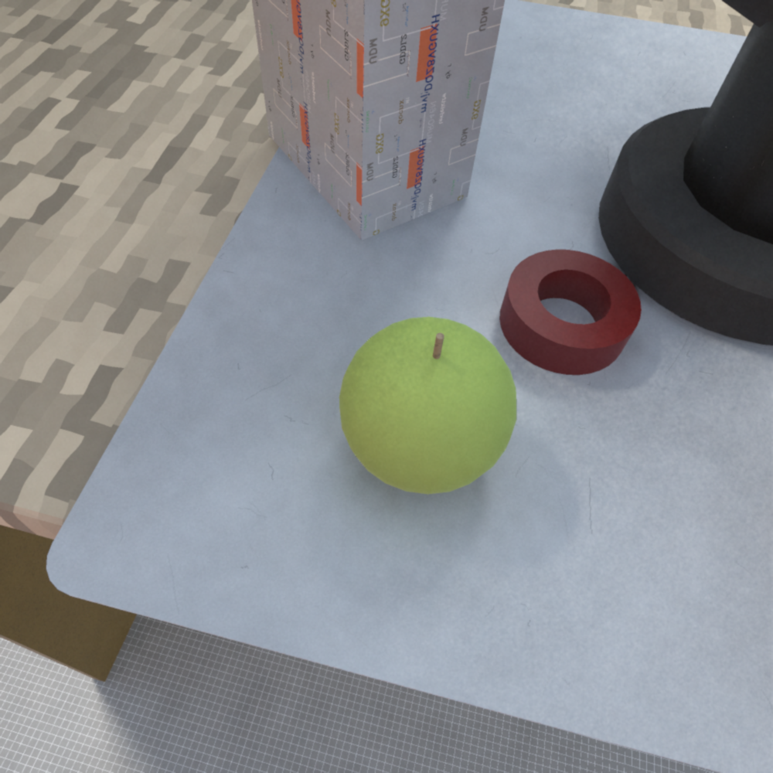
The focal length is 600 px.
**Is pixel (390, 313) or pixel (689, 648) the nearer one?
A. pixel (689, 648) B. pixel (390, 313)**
A

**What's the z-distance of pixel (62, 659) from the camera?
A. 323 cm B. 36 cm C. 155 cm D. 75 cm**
D

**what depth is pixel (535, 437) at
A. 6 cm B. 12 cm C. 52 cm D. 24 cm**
D

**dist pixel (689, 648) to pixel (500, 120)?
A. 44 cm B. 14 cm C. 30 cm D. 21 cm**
C

